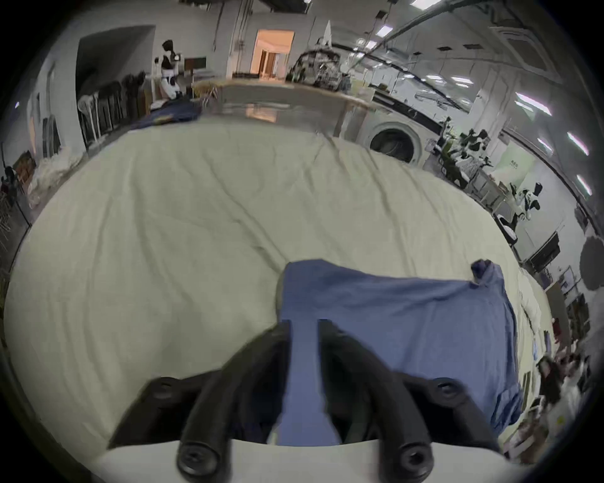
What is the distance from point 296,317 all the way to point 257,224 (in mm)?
149

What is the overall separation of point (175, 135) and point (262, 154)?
30.7cm

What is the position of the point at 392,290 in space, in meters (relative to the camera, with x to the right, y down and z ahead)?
(0.108, 0.058, 0.193)

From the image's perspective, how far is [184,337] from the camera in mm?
141

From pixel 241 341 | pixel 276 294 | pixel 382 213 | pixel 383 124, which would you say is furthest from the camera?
pixel 383 124

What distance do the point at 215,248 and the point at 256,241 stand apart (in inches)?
2.17

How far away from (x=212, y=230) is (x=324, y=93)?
762 millimetres

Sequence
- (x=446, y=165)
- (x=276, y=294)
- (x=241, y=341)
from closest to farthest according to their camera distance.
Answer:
1. (x=241, y=341)
2. (x=276, y=294)
3. (x=446, y=165)

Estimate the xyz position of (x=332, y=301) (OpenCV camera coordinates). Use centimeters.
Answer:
(3.0, 6.0, 17.4)

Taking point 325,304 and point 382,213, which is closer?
point 325,304

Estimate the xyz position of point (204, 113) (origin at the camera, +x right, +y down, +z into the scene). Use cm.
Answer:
(-41.5, -54.7, 56.3)

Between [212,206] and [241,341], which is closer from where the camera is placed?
[241,341]

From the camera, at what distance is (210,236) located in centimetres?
22.2

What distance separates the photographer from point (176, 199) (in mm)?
243

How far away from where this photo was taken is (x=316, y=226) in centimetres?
28.0

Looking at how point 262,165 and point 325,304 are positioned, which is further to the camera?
point 262,165

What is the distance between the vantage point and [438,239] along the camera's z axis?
0.353m

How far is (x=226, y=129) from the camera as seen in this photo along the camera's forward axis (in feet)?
1.528

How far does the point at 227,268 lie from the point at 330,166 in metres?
0.356

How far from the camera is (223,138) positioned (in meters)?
0.414

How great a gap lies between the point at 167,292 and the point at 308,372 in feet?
0.562

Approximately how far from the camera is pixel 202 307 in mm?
167

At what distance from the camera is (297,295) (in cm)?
17.3
